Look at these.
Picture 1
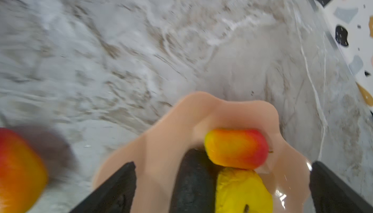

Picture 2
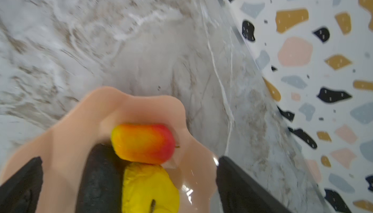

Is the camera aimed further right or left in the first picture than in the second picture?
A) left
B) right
A
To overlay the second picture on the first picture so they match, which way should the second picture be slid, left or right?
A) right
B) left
A
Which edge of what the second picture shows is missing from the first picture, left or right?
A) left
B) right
B
